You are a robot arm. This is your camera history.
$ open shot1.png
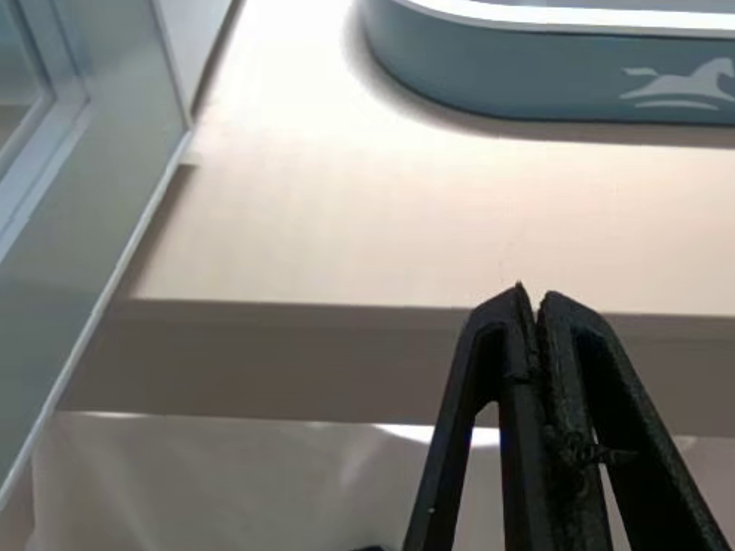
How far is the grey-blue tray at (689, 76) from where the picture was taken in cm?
I'd say 47.1 cm.
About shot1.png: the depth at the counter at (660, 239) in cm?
Its depth is about 43.7 cm.
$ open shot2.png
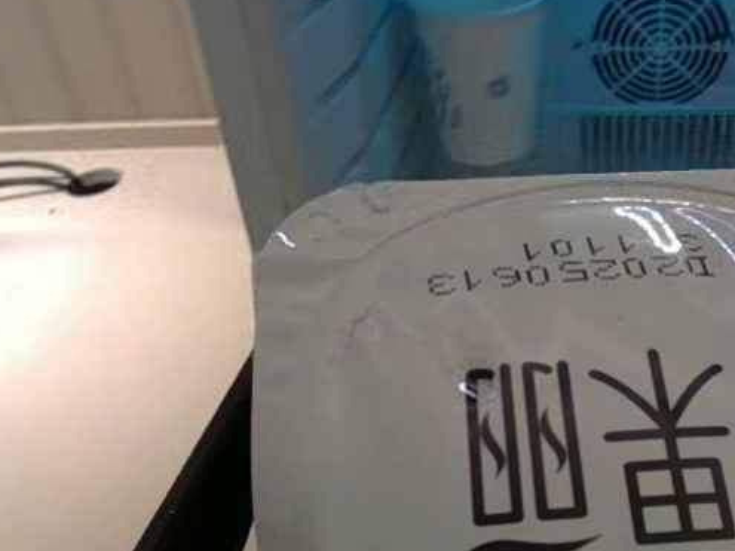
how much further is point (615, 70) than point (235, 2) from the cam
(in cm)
Point (615, 70) is farther by 19.6 cm.
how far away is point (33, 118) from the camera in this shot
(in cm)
Its depth is about 115.3 cm.
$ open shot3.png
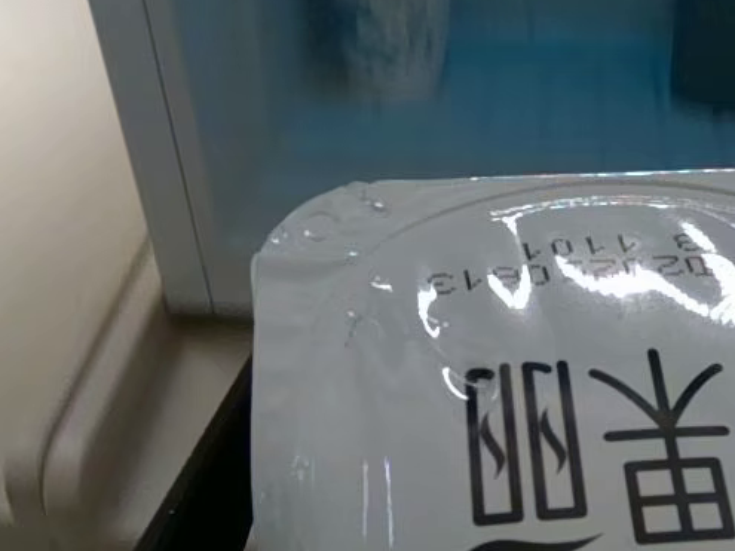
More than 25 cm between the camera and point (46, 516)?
yep
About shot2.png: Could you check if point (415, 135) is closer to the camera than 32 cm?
nope
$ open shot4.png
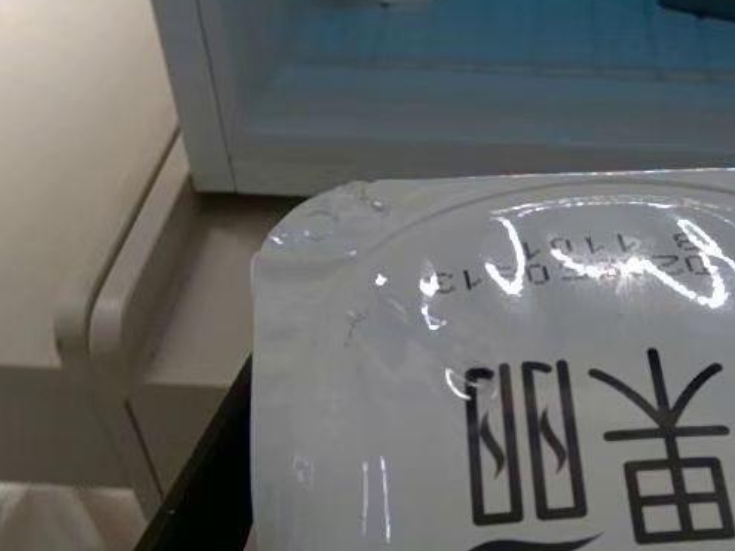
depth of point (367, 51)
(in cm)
The camera is 53.5 cm from point (367, 51).
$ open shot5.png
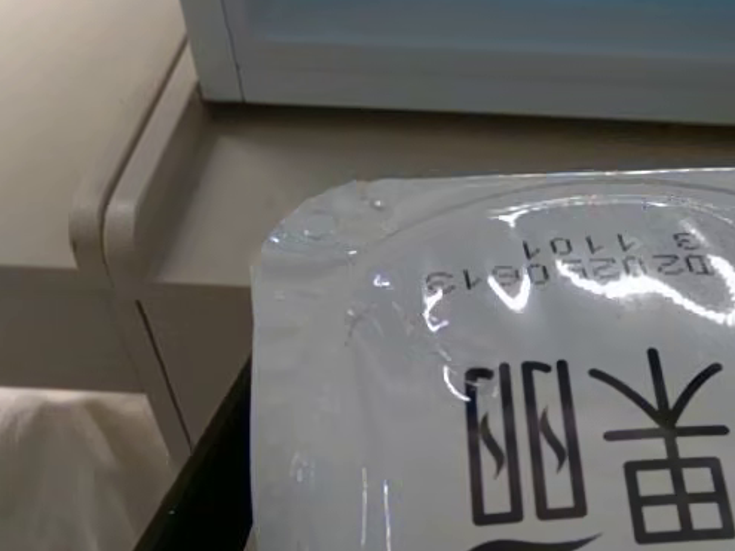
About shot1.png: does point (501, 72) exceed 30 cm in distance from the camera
yep
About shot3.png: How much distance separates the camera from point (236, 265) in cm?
44.7 cm or so.
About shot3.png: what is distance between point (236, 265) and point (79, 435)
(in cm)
Roughly 10.3 cm in a straight line.
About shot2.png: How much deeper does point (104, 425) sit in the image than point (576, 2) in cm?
I'd say 16.1 cm.
